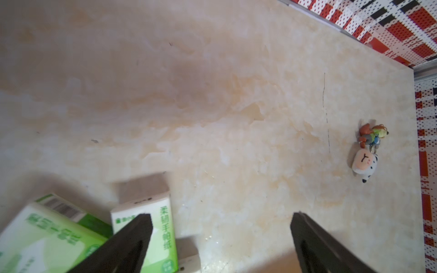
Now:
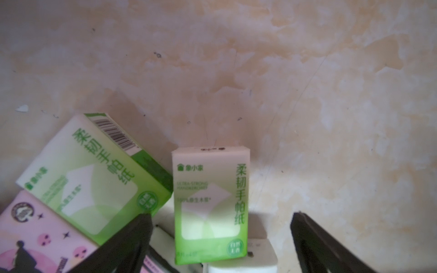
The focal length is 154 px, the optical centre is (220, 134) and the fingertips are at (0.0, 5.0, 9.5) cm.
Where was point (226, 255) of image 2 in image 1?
out of view
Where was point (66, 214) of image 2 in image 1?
out of view
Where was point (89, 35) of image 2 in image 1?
[34, 137]
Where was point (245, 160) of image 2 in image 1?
[166, 203]
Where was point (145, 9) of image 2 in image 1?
[82, 112]
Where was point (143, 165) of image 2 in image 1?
[88, 226]
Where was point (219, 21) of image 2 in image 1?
[141, 111]
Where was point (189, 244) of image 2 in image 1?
out of view
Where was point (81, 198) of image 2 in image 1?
[35, 267]
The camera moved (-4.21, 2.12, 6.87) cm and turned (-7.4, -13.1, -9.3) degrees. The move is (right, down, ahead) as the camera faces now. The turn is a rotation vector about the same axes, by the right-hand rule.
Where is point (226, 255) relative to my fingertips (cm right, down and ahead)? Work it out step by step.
Same point in image 1: out of view, so can't triangulate
Estimated depth ~ 10.6 cm
Right of the camera ~ 0.5 cm
Down from the camera ~ 7.8 cm
From the fingertips = (right, down, depth) - fingertips = (0.5, 7.8, 10.6) - (0.0, 5.0, 9.5) = (0.5, 2.8, 1.1) cm
Is that point where the fingertips would close? no
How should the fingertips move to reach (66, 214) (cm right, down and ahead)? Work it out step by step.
Same point in image 1: out of view, so can't triangulate
Estimated depth ~ 8.9 cm
Right of the camera ~ -9.0 cm
Down from the camera ~ 4.4 cm
From the fingertips = (right, down, depth) - fingertips = (-9.0, 4.4, 8.9) - (0.0, 5.0, 9.5) = (-9.0, -0.6, -0.6) cm
Is that point where the fingertips would close? no
